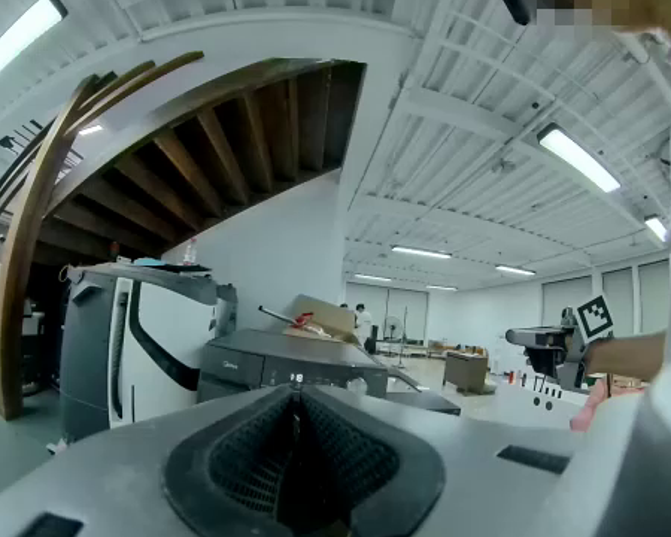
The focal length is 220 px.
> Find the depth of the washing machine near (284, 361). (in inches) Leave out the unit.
24.0
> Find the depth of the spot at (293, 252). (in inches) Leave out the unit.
81.9
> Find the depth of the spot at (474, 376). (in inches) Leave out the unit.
145.1
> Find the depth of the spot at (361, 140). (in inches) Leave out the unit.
66.7
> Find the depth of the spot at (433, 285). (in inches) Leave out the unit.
207.1
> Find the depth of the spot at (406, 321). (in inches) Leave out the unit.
209.9
